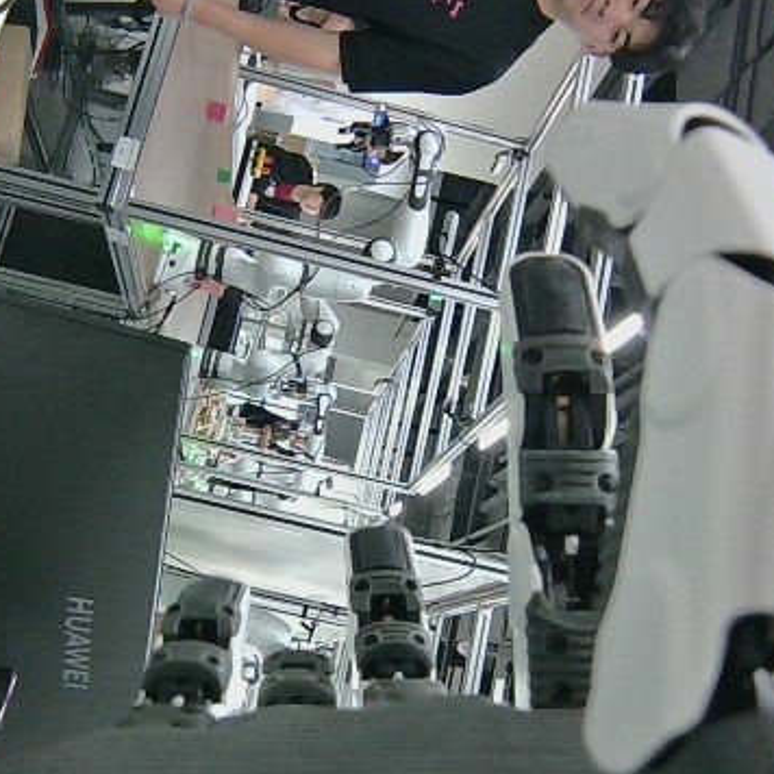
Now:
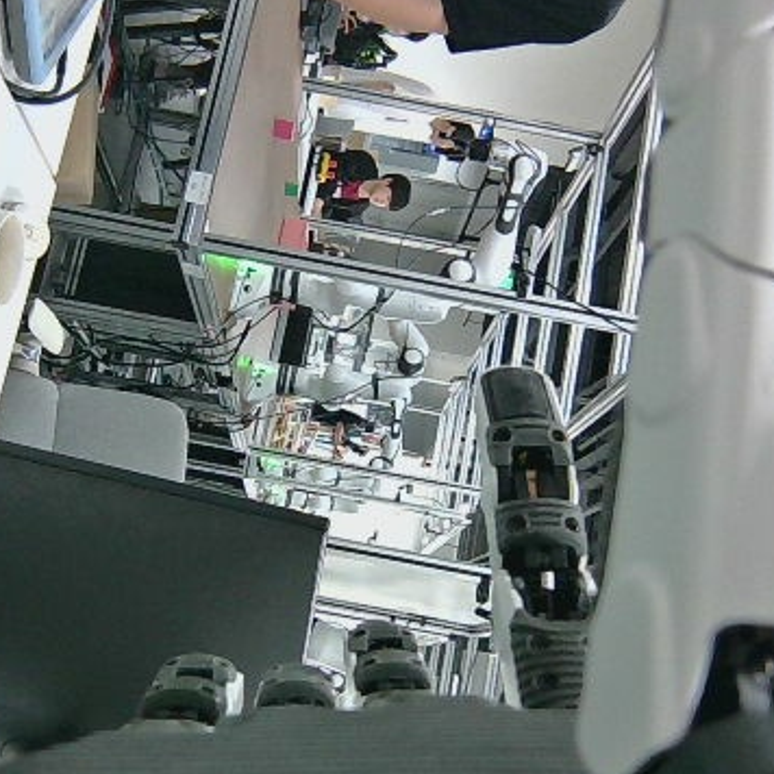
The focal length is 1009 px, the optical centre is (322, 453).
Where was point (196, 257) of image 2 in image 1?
[121, 223]
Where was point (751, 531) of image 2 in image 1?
moved
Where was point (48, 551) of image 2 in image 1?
out of view
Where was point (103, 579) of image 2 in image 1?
out of view
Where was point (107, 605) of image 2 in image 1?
out of view
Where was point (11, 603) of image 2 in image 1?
out of view
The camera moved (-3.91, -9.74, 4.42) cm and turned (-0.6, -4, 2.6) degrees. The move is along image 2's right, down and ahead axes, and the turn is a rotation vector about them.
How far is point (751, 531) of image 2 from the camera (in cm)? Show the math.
Match in image 1: it moved, so can't triangulate
Estimated depth ≈ 8.8 cm
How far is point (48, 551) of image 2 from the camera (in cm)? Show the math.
Match in image 1: out of view, so can't triangulate
Estimated depth ≈ 55.1 cm
